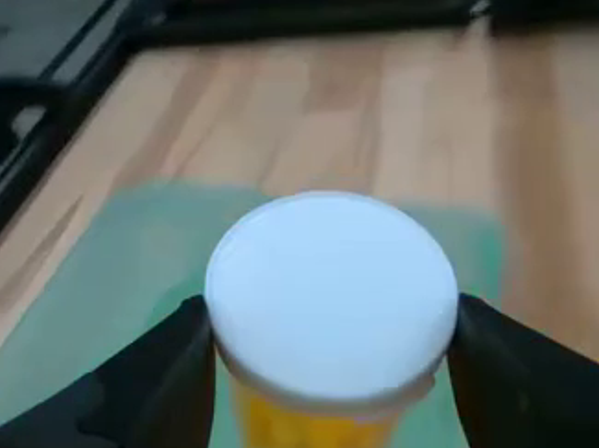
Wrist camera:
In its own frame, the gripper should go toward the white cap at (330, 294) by 2 millimeters left and 9 millimeters up.
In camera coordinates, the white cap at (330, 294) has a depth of 103 millimeters.
